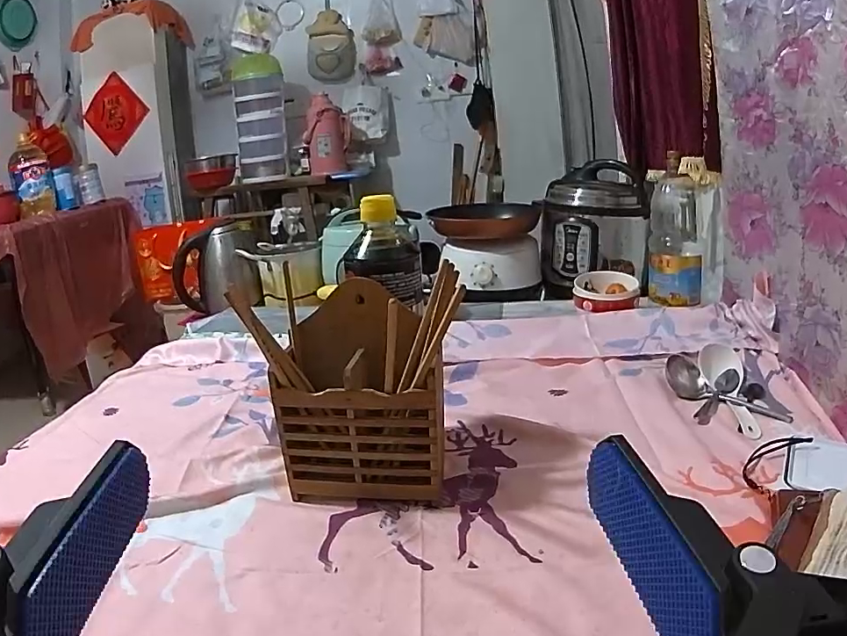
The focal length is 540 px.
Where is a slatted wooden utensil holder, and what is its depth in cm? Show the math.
Position in the image: (350, 440)
Endpoints: (356, 279), (356, 498)
Span in pixels = 498 - 279 = 219 px
Actual span ≈ 20.1 cm
Depth = focal length × actual span / span in pixels = 540 × 20.1 / 219 = 49.6 cm
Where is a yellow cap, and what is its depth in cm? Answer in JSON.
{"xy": [375, 210], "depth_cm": 50.6}
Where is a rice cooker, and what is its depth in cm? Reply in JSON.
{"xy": [594, 226], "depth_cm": 102.5}
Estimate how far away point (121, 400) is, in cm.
72.5
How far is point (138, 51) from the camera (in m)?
2.389
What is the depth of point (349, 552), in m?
0.406
